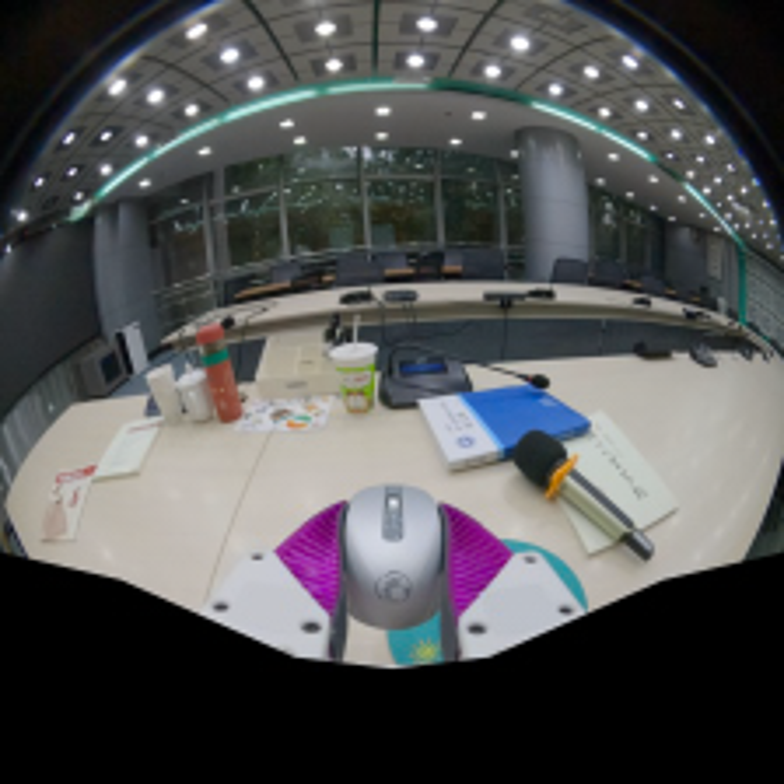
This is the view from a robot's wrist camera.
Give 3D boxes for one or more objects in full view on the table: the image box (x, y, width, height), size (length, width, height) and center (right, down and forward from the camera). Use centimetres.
- black conference microphone: [514, 430, 140, 130]; [27.3, 5.8, 7.3]; [26.9, 14.7, 32.1] cm

